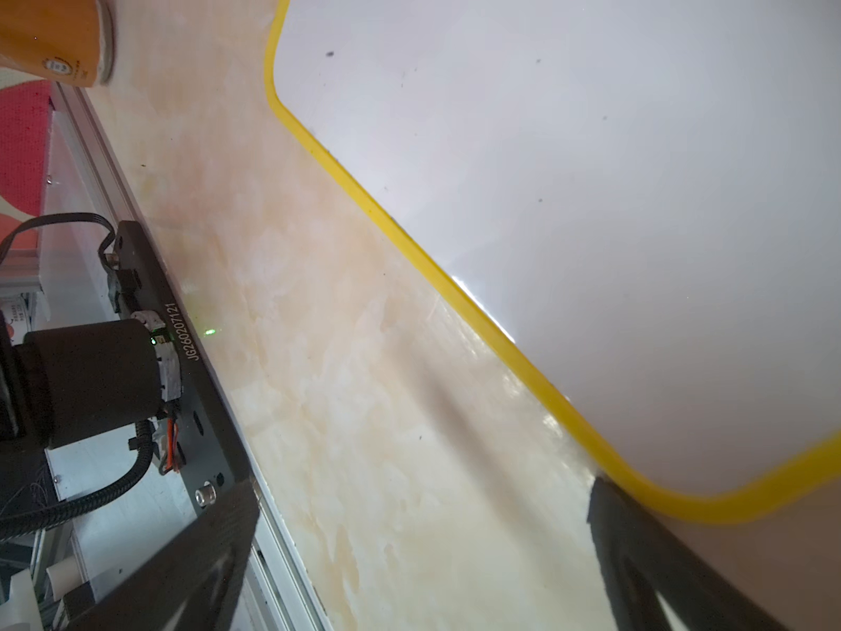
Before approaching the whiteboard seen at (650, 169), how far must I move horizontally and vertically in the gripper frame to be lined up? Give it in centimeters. right 5.4 centimetres, then up 7.8 centimetres
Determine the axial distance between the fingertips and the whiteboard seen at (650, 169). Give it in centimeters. 2.6 centimetres
